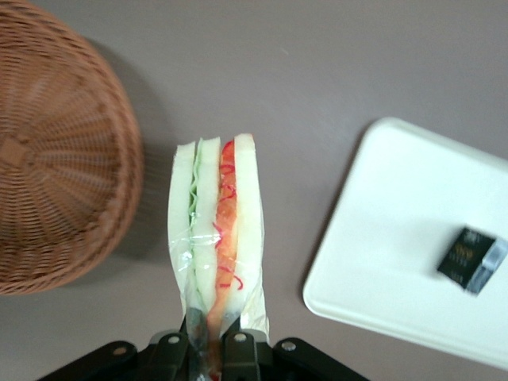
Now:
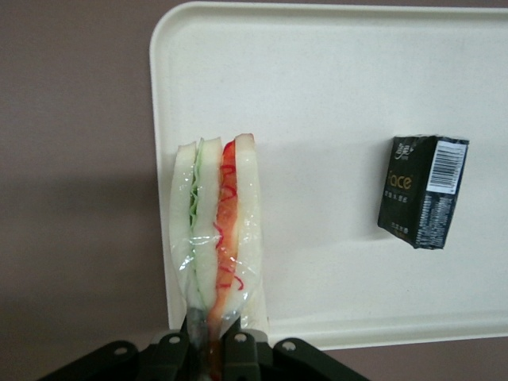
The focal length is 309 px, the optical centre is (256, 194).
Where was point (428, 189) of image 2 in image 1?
[483, 262]
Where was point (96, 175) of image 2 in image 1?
[300, 188]
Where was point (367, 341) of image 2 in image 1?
[404, 337]
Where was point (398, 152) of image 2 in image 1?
[466, 235]
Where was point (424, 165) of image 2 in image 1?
[483, 249]
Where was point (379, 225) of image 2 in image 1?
[438, 269]
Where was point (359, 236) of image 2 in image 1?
[424, 273]
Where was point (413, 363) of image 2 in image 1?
[424, 360]
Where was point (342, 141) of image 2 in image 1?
[438, 217]
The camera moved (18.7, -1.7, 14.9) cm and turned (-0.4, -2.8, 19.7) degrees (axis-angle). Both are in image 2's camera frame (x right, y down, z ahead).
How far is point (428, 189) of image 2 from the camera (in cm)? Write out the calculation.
Same point in image 1: (483, 262)
Lens distortion: small
With the camera's turn undone = (483, 262) rotated by (0.4, 2.8, -19.7) degrees = (517, 176)
Disparity in x = 517 − 428 = 89 px
Pixels from centre = 517 − 256 = 261 px
Depth = (focal length × move right − pixels from centre × move ahead) / disparity = (309 × 18.7 − 261 × 14.9) / 89 = (5778.3 − 3888.9) / 89 = 1889.4 / 89 = 21.2 cm
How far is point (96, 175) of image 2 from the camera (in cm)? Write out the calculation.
Same point in image 1: (300, 188)
Lens distortion: small
With the camera's turn undone = (300, 188) rotated by (0.4, 2.8, -19.7) degrees = (310, 169)
Disparity in x = 310 − 96 = 214 px
Pixels from centre = 310 − 256 = 54 px
Depth = (focal length × move right − pixels from centre × move ahead) / disparity = (309 × 18.7 − 54 × 14.9) / 214 = (5778.3 − 804.6) / 214 = 4973.7 / 214 = 23.2 cm
